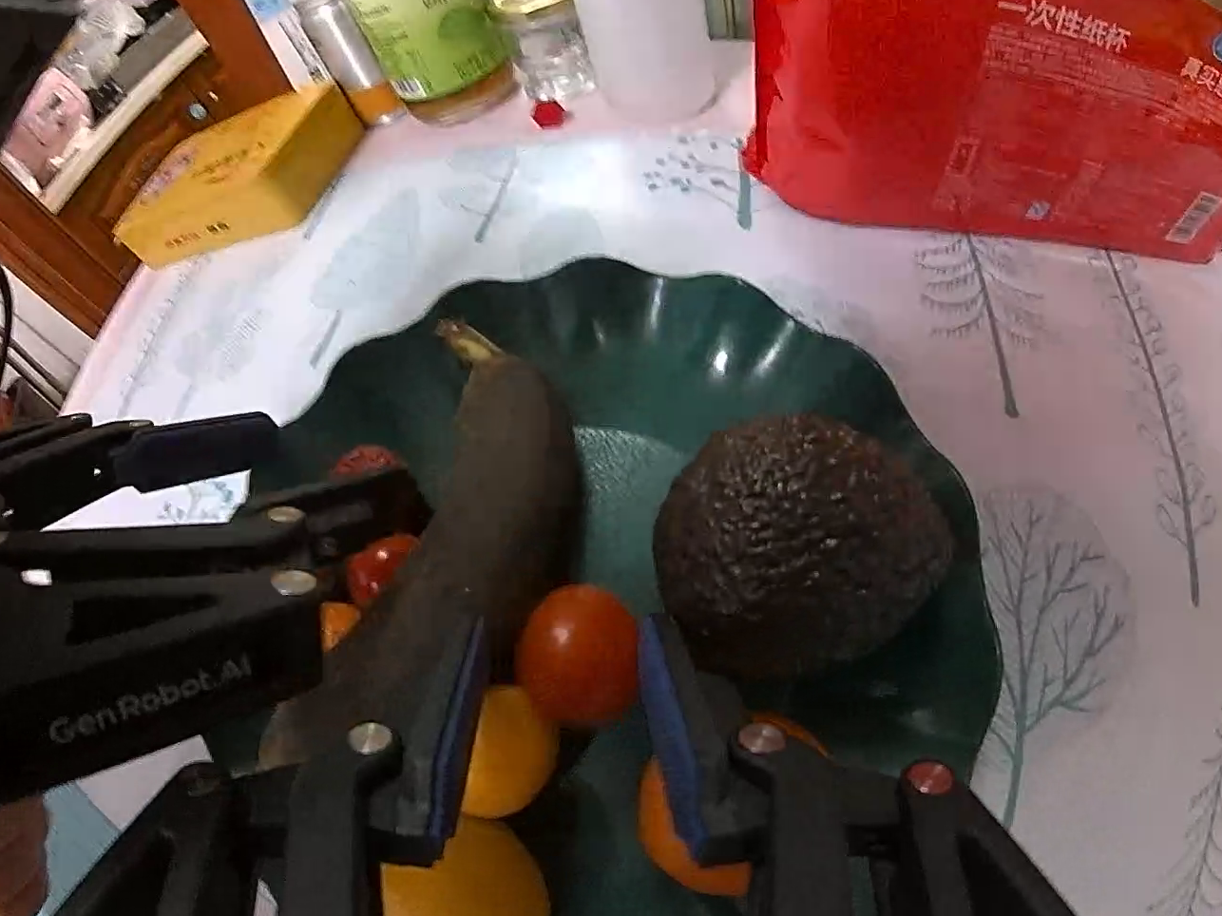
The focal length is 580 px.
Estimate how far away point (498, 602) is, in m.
0.136
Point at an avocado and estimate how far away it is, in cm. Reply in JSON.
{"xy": [799, 541], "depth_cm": 10.6}
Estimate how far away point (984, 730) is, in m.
0.103
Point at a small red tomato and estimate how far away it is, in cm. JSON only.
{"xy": [578, 647], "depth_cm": 11.3}
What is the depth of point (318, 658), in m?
0.086
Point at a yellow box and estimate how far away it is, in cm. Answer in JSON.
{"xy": [256, 171], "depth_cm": 25.8}
